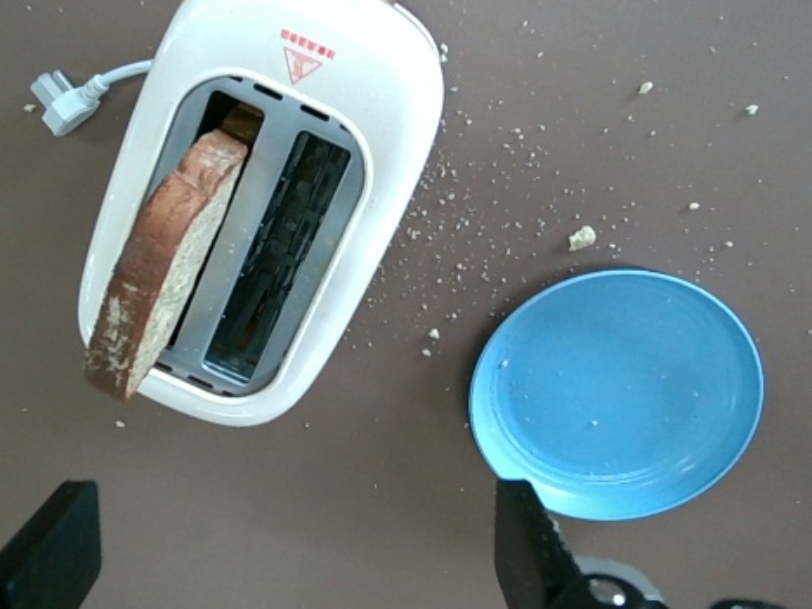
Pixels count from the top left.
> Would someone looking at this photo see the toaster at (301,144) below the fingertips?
No.
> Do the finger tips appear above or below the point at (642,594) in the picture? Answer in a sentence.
In the picture, the finger tips are above the point at (642,594).
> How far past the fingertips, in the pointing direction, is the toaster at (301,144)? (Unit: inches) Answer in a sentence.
Moving straight along its axis, the tool tip reaches the level of the toaster at (301,144) after 6in.
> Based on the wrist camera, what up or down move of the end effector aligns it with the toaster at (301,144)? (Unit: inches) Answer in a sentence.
In tool coordinates, the vertical delta from the gripper's pointing axis to the toaster at (301,144) is 4in up.
